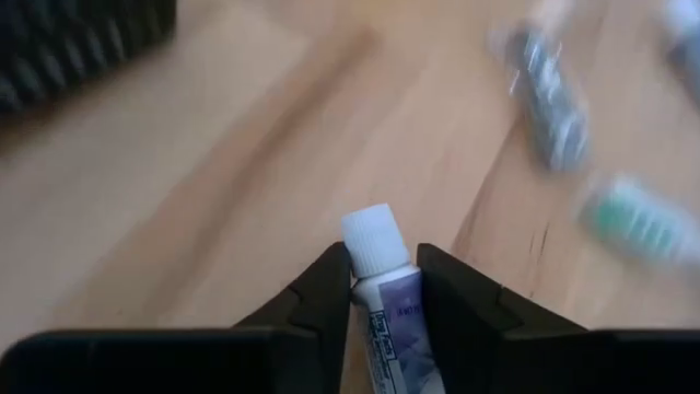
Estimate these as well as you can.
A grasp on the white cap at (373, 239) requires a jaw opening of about 0.6 inches.
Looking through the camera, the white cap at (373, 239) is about 3.8 inches away.
